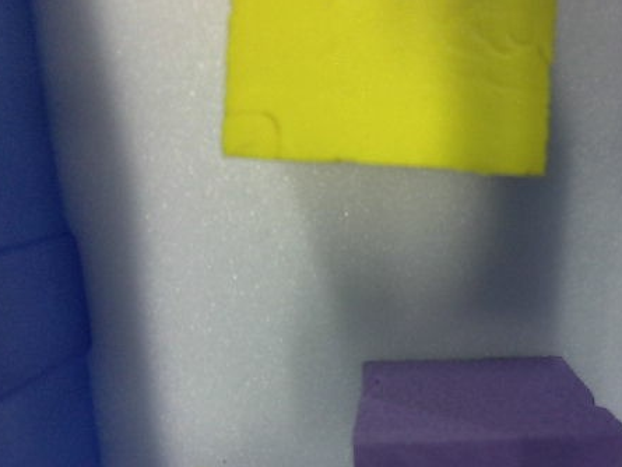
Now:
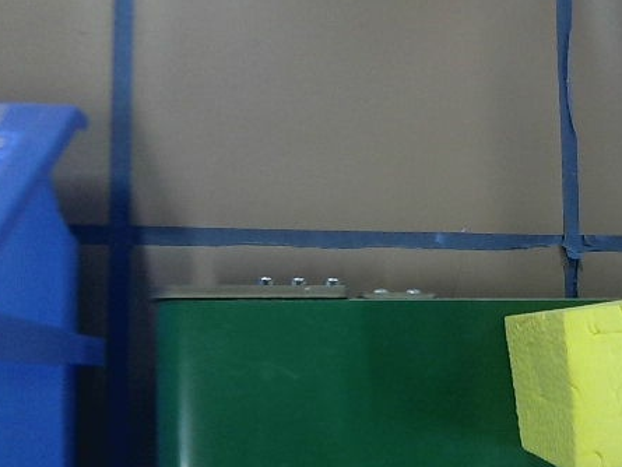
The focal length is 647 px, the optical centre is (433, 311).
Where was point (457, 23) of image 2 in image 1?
out of view
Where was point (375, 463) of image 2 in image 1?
out of view
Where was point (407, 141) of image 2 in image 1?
out of view
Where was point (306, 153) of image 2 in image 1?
out of view
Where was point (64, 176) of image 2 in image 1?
out of view
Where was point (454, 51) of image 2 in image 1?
out of view
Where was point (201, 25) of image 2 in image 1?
out of view
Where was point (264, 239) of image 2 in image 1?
out of view
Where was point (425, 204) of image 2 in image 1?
out of view
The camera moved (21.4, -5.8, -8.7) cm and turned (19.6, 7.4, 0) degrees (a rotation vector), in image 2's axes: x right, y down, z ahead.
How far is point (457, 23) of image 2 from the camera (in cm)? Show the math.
Same point in image 1: out of view, so can't triangulate
Estimated depth ≈ 37.4 cm
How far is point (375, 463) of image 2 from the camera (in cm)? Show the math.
Same point in image 1: out of view, so can't triangulate
Estimated depth ≈ 27.2 cm
